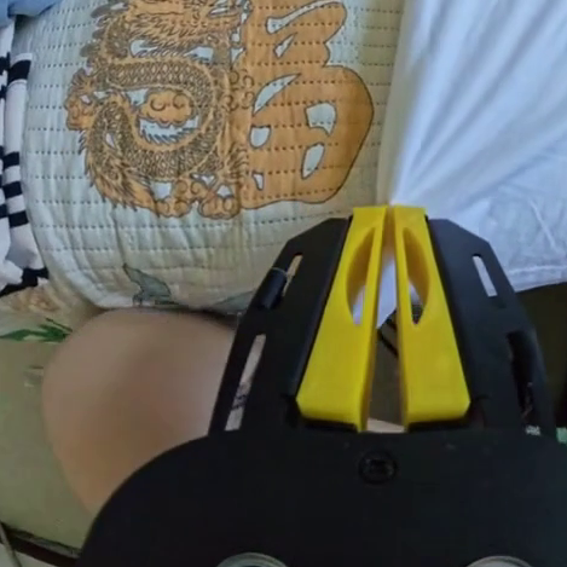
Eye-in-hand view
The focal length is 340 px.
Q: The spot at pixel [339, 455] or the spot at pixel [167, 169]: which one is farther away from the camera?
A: the spot at pixel [167, 169]
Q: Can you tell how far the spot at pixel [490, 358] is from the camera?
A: 7 centimeters
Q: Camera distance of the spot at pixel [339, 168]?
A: 20 centimeters
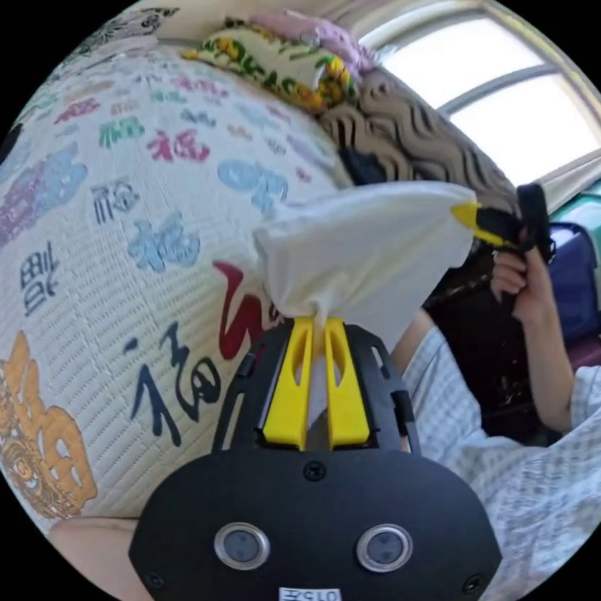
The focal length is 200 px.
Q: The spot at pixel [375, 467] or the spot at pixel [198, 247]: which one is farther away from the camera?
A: the spot at pixel [198, 247]
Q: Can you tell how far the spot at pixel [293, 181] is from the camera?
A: 43 centimeters
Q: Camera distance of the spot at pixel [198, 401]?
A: 18 centimeters
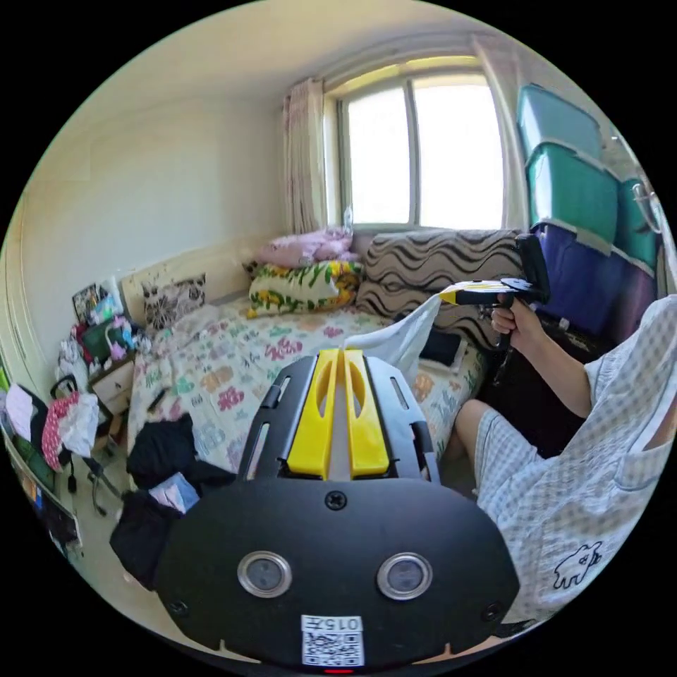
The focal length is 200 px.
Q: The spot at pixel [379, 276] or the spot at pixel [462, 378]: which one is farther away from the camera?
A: the spot at pixel [379, 276]
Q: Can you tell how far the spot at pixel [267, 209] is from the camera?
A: 212 centimeters
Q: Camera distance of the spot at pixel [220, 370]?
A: 100 centimeters
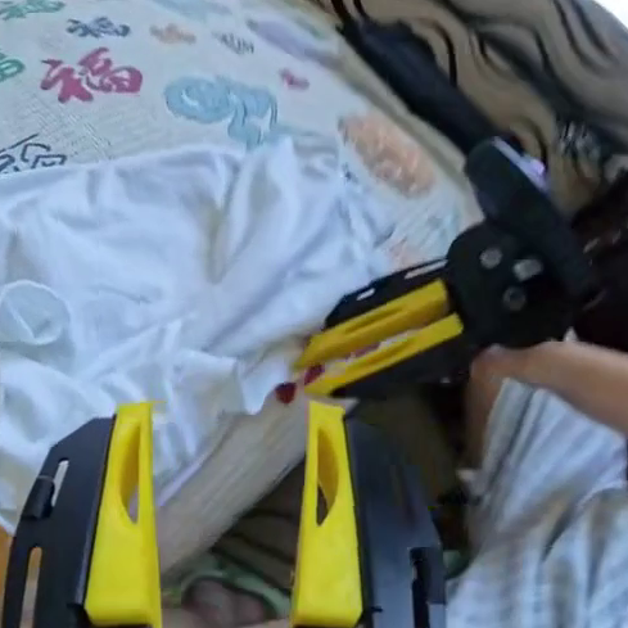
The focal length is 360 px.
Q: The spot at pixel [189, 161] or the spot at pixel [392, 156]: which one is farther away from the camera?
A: the spot at pixel [392, 156]
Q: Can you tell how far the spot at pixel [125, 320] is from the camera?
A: 24 centimeters
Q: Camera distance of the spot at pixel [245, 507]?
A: 25 centimeters
